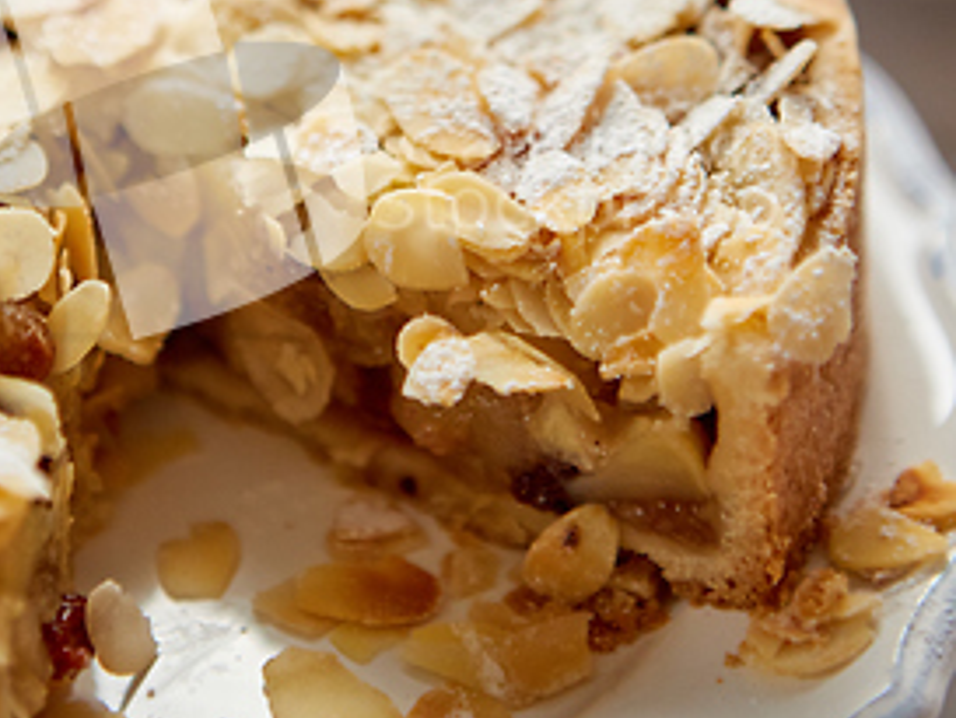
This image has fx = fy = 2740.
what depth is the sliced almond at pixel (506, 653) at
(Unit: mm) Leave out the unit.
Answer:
309
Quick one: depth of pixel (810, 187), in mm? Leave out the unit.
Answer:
318
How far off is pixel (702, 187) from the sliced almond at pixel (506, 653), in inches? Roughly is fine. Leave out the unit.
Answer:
2
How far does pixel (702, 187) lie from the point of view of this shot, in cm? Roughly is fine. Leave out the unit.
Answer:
32
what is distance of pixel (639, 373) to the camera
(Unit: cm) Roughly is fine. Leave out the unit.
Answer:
31
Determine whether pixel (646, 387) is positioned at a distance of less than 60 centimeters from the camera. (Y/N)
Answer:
Y
